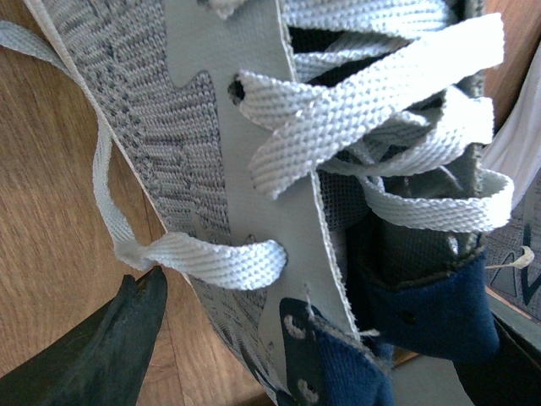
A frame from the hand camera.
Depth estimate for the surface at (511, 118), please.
20.7 cm
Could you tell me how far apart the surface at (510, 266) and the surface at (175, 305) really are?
21.4 cm
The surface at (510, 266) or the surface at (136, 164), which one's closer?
The surface at (136, 164)
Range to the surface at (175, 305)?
21.2 cm
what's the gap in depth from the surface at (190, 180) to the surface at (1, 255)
6.7 cm
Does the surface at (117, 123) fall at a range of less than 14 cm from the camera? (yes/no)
Yes
